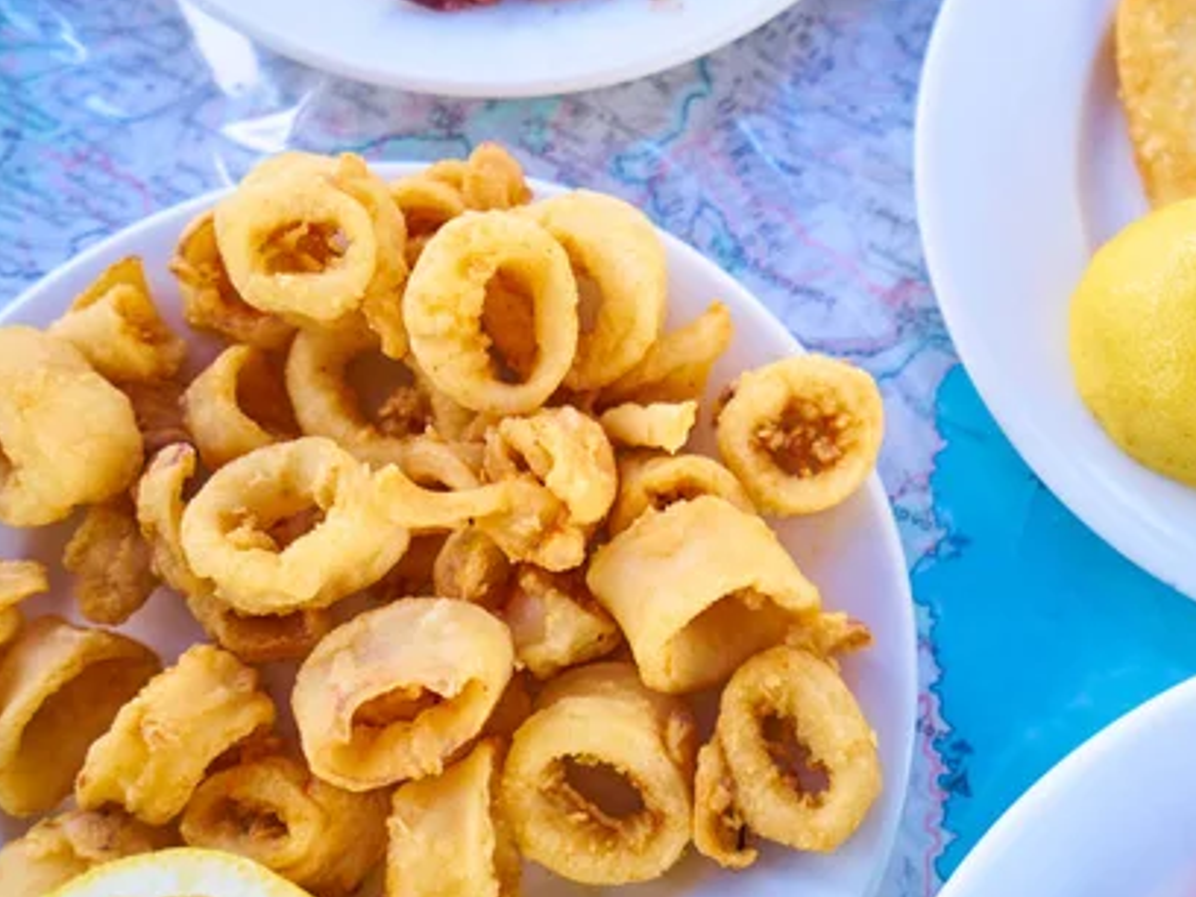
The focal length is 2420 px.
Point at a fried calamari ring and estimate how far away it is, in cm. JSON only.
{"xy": [699, 590], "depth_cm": 48.1}
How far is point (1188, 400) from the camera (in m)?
0.527
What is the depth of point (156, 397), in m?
0.529
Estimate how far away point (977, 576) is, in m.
0.576
